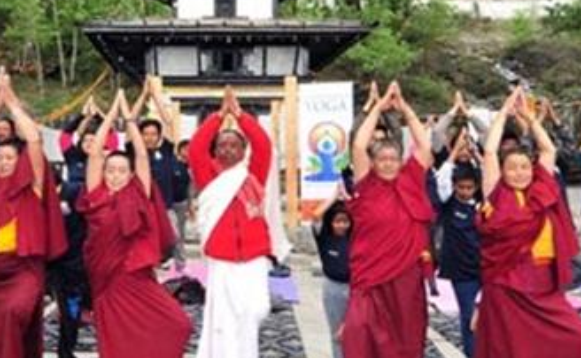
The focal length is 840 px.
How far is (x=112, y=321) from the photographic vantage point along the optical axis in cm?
528

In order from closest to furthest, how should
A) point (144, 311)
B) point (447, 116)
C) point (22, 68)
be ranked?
point (144, 311) → point (447, 116) → point (22, 68)

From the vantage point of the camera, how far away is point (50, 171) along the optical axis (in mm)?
5564

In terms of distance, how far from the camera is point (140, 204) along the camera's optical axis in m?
5.50

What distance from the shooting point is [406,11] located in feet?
113

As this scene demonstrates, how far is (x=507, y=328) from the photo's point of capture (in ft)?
17.7

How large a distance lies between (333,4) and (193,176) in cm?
3011

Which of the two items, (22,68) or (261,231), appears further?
(22,68)

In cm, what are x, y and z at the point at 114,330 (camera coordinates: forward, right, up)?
(525, -111, -95)

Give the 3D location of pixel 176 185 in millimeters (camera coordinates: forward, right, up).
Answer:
(11116, -1531, -80)

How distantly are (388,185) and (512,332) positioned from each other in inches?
45.2

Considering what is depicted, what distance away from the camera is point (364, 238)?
5.57 metres

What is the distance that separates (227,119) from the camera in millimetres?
6314

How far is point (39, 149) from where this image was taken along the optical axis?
5.27 meters

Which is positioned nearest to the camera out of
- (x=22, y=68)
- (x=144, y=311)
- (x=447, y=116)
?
(x=144, y=311)

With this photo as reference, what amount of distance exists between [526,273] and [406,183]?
2.96 feet

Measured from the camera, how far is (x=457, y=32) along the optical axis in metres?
39.6

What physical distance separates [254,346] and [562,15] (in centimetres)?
2656

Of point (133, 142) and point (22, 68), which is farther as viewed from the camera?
point (22, 68)

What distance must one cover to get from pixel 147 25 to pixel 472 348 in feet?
57.6

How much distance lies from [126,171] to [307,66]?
1900 centimetres

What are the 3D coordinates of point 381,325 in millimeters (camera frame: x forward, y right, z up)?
(5425, 550, -900)
